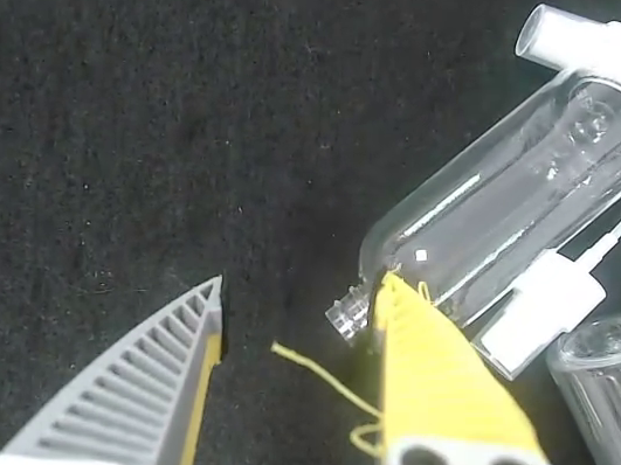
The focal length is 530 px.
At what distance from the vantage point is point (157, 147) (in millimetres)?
182

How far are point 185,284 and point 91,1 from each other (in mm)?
105

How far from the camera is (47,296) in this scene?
177 mm

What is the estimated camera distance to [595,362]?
6.49 inches

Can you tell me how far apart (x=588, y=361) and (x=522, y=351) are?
1.8cm

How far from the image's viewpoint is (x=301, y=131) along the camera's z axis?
7.32 inches

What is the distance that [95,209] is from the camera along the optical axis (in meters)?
0.179

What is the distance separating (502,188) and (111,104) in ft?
0.433

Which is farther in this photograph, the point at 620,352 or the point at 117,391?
the point at 620,352

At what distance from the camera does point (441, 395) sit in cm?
9.4

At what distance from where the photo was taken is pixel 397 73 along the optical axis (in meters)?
0.189

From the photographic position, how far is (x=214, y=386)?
0.180 m

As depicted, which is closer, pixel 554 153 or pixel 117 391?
pixel 117 391

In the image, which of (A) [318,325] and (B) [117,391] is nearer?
(B) [117,391]

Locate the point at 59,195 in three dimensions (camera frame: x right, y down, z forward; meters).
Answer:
(-0.086, -0.013, 0.179)

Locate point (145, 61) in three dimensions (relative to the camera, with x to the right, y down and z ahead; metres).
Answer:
(-0.058, -0.060, 0.183)

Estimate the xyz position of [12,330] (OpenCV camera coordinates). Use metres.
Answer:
(-0.100, 0.033, 0.175)

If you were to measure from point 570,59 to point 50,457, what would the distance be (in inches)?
7.26

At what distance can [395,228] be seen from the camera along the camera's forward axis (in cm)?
16.0

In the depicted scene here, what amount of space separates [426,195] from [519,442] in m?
0.092

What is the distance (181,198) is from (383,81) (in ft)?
0.269
